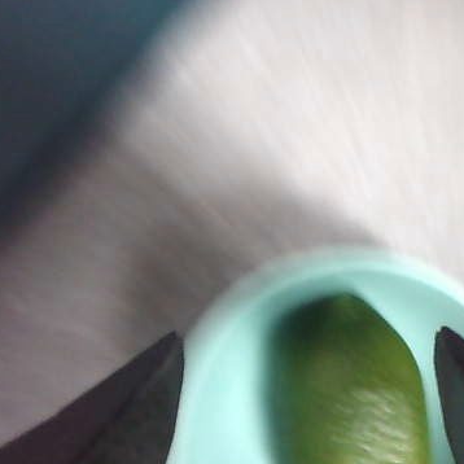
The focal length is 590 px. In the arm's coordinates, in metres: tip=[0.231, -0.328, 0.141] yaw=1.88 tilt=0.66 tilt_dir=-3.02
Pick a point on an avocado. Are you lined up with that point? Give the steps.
Avocado: pixel (354, 414)
Spot straight below the gripper: (280, 361)
Error right in the image: about 0.022 m
Error up in the image: about -0.016 m
Image right, in the arm's axes = (cos(yaw), sin(yaw)) = (cos(1.88), sin(1.88)) = (-0.304, 0.953)
Image up, in the arm's axes = (-sin(yaw), cos(yaw)) = (-0.953, -0.304)
Move = error right * image right + error up * image up = 0.022 * (-0.304, 0.953) + (-0.016) * (-0.953, -0.304) = (0.009, 0.026) m
Target = tip + move = (0.231, -0.328) + (0.009, 0.026) = (0.240, -0.302) m
Length of the move = sqrt(0.009^2 + 0.026^2) = 0.028 m
Lined up (within 0.02 m)? 0.028 >= 0.02, so no
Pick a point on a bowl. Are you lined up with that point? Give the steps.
Bowl: pixel (213, 414)
Spot straight below the gripper: (280, 361)
Error right in the image: about -0.023 m
Error up in the image: about -0.018 m
Image right, in the arm's axes = (cos(yaw), sin(yaw)) = (cos(1.88), sin(1.88)) = (-0.304, 0.953)
Image up, in the arm's axes = (-sin(yaw), cos(yaw)) = (-0.953, -0.304)
Move = error right * image right + error up * image up = -0.023 * (-0.304, 0.953) + (-0.018) * (-0.953, -0.304) = (0.024, -0.016) m
Target = tip + move = (0.231, -0.328) + (0.024, -0.016) = (0.255, -0.344) m
Length of the move = sqrt(0.024^2 + (-0.016)^2) = 0.029 m
Lined up (within 0.02 m)? 0.029 >= 0.02, so no
